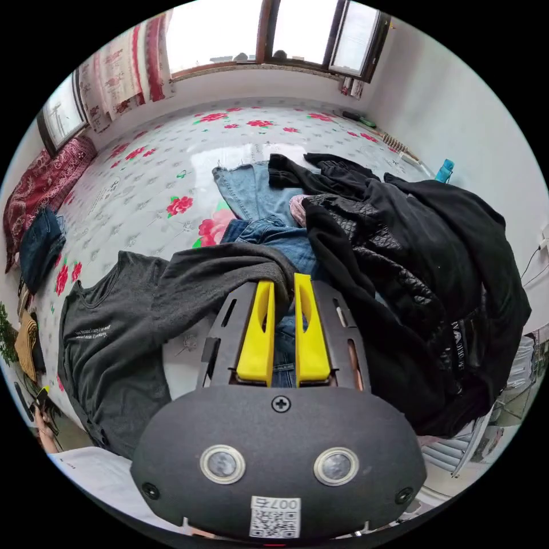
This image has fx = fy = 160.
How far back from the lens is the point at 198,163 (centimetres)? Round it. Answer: 46 cm.
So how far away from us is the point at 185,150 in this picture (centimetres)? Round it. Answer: 50 cm.
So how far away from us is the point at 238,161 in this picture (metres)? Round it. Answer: 0.47 m.
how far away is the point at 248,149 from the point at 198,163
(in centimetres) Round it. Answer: 20 cm.
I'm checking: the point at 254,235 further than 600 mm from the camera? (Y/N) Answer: N.
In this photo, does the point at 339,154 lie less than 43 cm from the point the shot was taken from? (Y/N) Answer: N.
